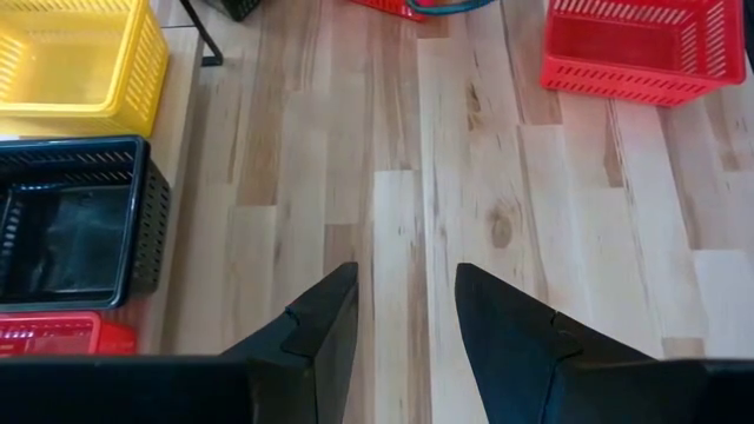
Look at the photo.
With the gripper as reference, the black basket at pixel column 85, row 189 sits to the left.
The black basket at pixel column 85, row 189 is at a depth of 30.5 cm.
Moving straight along its axis, the tool tip reaches the level of the yellow basket at pixel column 83, row 46 after 27.1 cm.
In the photo, the red basket at pixel column 640, row 51 is found to the right of the gripper.
